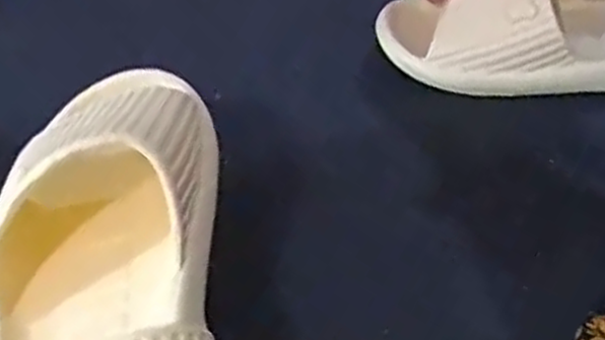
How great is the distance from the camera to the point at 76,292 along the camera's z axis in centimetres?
38.3

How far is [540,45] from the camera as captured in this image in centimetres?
49.6

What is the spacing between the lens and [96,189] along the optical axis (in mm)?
430

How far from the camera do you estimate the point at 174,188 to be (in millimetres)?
360

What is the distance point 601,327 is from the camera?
0.29m

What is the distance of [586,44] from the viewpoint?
0.52 m

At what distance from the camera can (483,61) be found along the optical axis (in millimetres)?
517

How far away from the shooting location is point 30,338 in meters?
0.37

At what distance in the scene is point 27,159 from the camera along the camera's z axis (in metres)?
0.43
